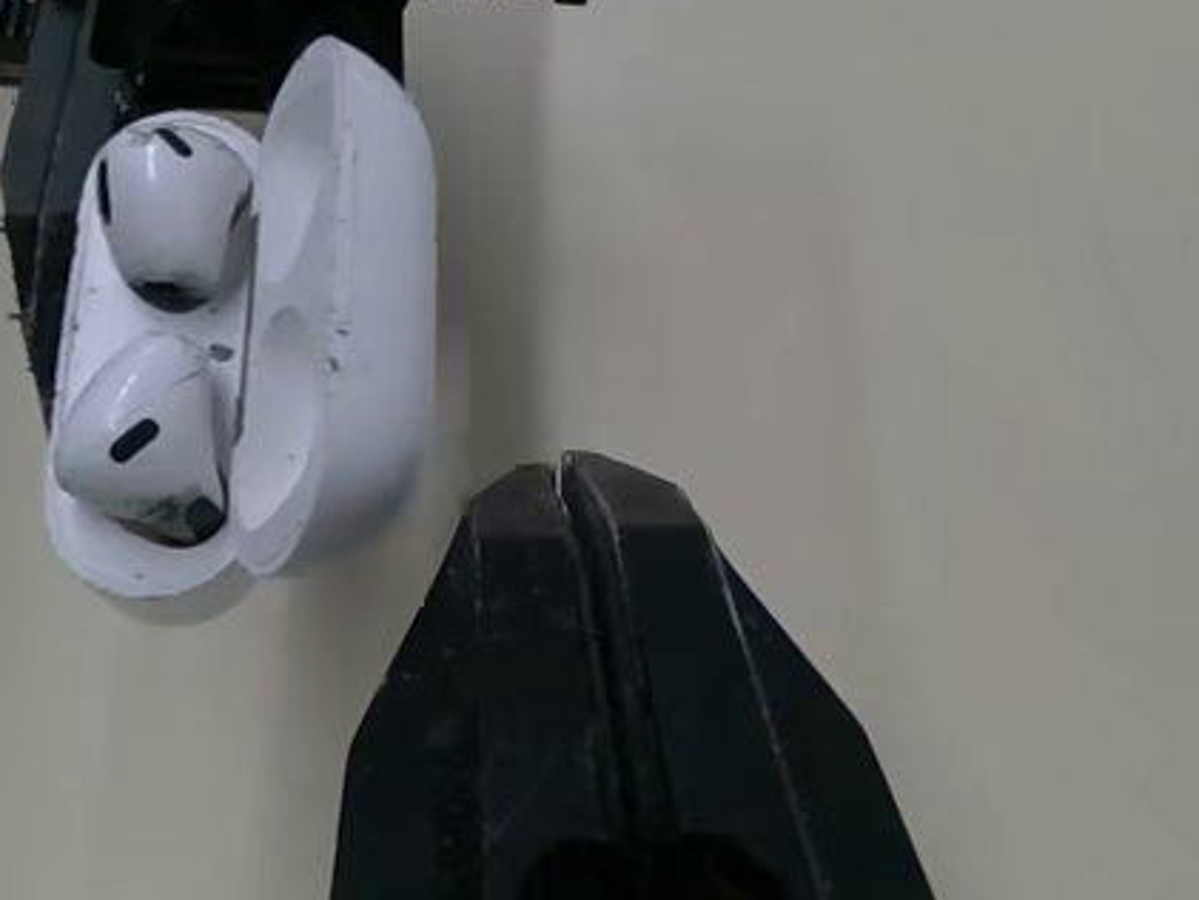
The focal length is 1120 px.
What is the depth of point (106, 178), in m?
0.112
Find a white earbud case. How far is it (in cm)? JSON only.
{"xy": [314, 328], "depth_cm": 9.3}
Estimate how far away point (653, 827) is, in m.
0.061
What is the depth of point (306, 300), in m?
0.096
